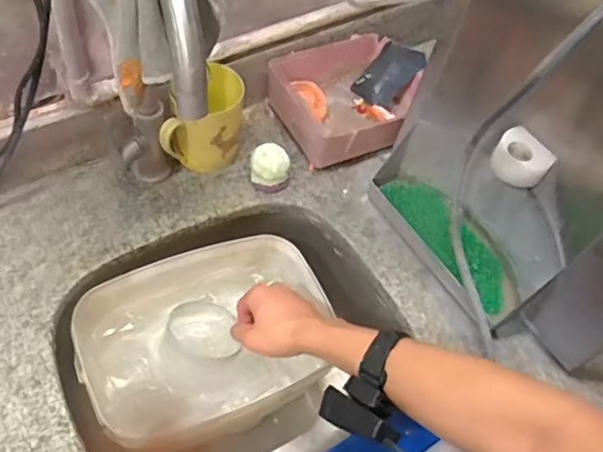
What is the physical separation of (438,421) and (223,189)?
1.267ft

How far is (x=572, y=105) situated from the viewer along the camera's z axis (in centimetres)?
58.0

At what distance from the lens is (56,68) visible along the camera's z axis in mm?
615

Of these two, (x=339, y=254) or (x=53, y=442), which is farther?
(x=339, y=254)

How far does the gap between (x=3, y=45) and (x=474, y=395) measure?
53.3cm

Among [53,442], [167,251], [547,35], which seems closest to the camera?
[53,442]

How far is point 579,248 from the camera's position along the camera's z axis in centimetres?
57.4

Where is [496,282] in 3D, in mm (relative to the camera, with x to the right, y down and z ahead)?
(213, 64, 668)

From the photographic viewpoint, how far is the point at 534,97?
58.4 centimetres

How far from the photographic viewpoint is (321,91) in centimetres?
80.6

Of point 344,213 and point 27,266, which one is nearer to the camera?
point 27,266

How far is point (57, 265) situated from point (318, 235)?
0.323m

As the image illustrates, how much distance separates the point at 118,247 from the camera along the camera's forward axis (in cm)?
64.0

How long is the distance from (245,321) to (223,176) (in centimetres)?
19.6

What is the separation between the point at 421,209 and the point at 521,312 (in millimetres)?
160

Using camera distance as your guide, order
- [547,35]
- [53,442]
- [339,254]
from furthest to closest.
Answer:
[339,254]
[547,35]
[53,442]

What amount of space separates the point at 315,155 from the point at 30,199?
343 millimetres

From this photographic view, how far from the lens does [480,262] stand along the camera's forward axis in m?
0.677

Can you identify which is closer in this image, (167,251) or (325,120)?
(167,251)

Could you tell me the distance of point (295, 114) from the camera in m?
0.742

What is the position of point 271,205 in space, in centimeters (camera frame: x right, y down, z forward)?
(-3.7, -2.4, 71.1)

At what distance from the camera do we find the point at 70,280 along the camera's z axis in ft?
1.990

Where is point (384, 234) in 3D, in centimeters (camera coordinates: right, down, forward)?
(9.7, 1.1, 70.4)
